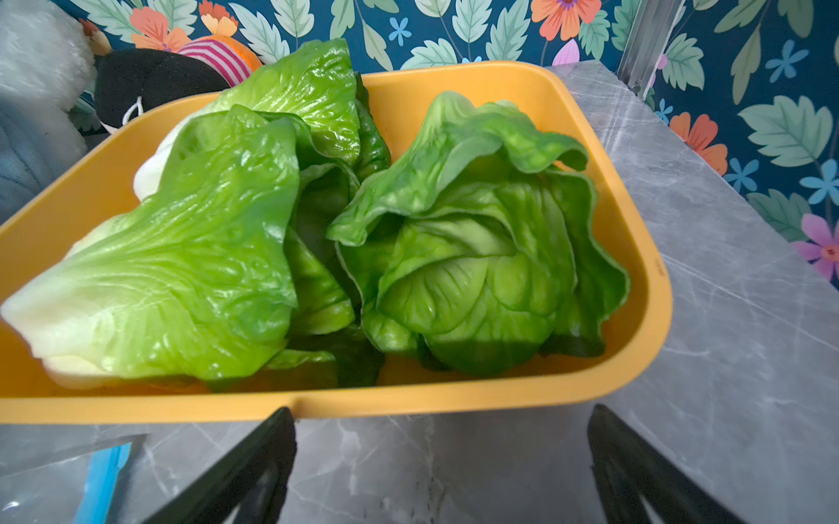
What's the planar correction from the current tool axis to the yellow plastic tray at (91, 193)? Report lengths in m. 0.238 m left, 0.033 m up.
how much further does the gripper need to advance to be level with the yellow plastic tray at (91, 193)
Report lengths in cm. Roughly 13.4 cm.
